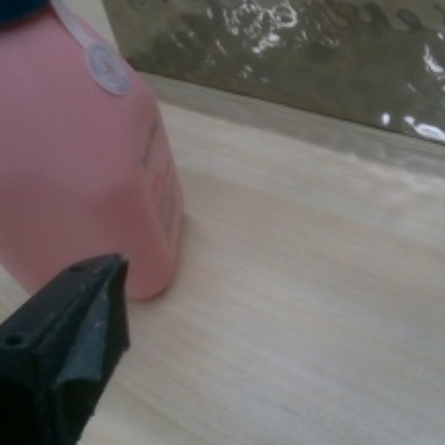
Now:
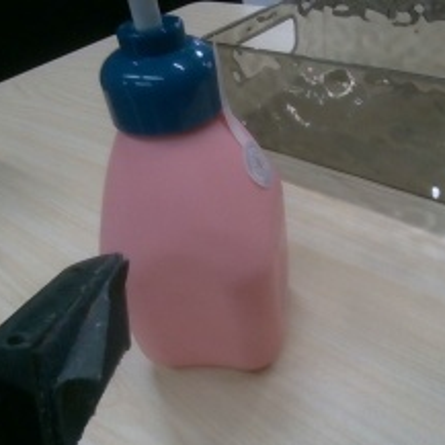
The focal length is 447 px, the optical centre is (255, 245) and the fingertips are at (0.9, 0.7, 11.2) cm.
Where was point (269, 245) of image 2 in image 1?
[133, 159]
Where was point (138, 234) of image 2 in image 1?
out of view
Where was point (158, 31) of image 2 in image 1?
out of view
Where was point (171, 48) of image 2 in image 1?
out of view
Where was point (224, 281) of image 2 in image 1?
[84, 200]
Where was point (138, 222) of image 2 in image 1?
out of view
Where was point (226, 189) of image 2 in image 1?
[69, 96]
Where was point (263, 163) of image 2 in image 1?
[117, 69]
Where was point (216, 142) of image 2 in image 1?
[48, 41]
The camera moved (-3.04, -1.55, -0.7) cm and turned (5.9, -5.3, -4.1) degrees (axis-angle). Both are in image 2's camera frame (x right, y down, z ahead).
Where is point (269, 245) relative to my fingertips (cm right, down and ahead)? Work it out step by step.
Match in image 1: (133, 159)
Lens distortion: small
Without the rotation = (133, 159) rotated by (-5.9, 5.3, 4.1) degrees = (182, 200)
Disparity in x = 182 - 269 = -87 px
Pixels from centre = 182 - 255 = -73 px
Depth = (focal length * move right - pixels from centre * move ahead) / disparity = (447 * (-3.04) - (-73) * (-0.7)) / (-87) = (-1358.88 - 51.1) / (-87) = -1409.98 / (-87) = 16.2 cm
Right of the camera = (x - centre x) * depth / focal length = (269 - 255) * 16.2 / 447 = 0.5 cm
Down from the camera = (y - centre y) * depth / focal length = (245 - 245) * 16.2 / 447 = 0.0 cm
From the fingertips = (right, down, depth) - fingertips = (0.5, 0.0, 16.2) - (0.9, 0.7, 11.2) = (-0.4, -0.7, 5.0) cm
Between the fingers? no
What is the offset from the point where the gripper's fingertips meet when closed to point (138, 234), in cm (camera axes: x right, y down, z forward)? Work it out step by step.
Match in image 1: out of view, so can't triangulate
Depth: about 15.1 cm
Right of the camera = (x - centre x) * depth / focal length = (138 - 255) * 15.1 / 447 = -4.0 cm
Down from the camera = (y - centre y) * depth / focal length = (234 - 245) * 15.1 / 447 = -0.4 cm
From the fingertips = (right, down, depth) - fingertips = (-4.0, -0.4, 15.1) - (0.9, 0.7, 11.2) = (-4.9, -1.1, 3.9) cm
Between the fingers? no
